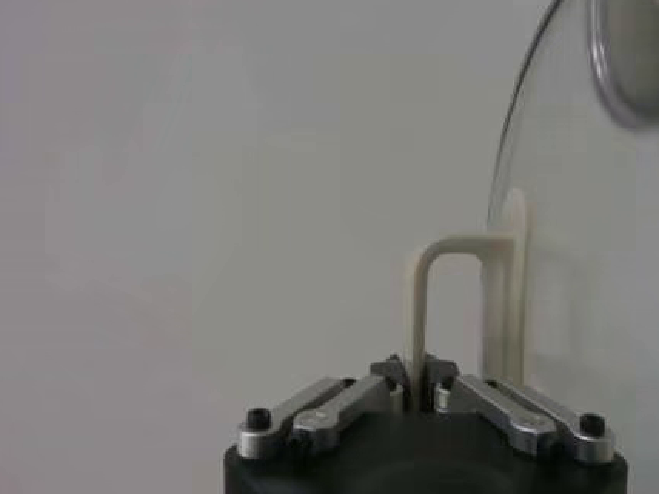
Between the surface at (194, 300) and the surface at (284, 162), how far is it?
Somewhere around 199 millimetres.

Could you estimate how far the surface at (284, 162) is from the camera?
602 millimetres from the camera.

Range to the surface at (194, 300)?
I'd say 634 millimetres.

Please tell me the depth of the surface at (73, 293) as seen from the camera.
Roughly 662 millimetres.

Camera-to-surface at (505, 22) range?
Its depth is about 539 millimetres.

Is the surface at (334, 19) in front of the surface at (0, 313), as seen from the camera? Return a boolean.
True

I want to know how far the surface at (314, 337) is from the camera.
It's roughly 606 millimetres from the lens.

